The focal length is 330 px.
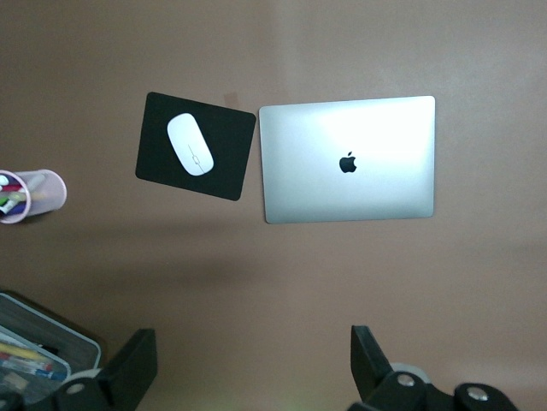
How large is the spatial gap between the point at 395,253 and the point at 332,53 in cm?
37.4

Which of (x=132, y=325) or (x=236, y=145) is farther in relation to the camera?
(x=132, y=325)

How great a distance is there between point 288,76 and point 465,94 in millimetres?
305

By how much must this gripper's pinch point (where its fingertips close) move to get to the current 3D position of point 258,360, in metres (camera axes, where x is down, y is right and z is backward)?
(0.245, -0.026, -0.508)

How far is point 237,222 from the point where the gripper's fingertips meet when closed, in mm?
471

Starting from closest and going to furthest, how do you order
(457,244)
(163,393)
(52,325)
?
(457,244) → (52,325) → (163,393)

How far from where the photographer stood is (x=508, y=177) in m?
0.58

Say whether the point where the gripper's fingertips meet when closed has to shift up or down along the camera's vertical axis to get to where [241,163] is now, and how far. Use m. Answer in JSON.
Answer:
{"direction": "up", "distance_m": 0.147}

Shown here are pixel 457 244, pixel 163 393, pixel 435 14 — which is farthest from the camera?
pixel 163 393

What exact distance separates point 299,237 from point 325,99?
0.25 meters

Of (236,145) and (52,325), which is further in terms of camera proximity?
(52,325)

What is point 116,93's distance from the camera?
60.8 centimetres

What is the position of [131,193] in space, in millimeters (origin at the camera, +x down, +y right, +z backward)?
(-31, -279, -636)

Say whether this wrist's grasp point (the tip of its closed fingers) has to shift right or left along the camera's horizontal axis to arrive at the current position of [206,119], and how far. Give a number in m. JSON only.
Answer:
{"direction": "left", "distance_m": 0.117}

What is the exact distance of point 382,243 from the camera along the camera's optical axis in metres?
0.61

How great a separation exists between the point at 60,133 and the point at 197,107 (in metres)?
0.28

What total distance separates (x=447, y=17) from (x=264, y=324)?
637 mm

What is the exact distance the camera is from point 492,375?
0.64 metres

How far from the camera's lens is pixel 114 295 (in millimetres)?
674

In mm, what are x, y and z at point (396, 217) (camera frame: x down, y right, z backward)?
(14, 218, -601)

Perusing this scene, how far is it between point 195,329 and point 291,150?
406 millimetres

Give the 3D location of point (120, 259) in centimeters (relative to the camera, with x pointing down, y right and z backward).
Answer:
(10.0, -31.1, -66.0)

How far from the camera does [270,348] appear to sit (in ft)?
2.19

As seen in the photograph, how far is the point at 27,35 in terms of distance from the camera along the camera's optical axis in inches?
23.75

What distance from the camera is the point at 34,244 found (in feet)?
2.19

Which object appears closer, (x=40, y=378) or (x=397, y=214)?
(x=397, y=214)

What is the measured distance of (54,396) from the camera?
10.2 centimetres
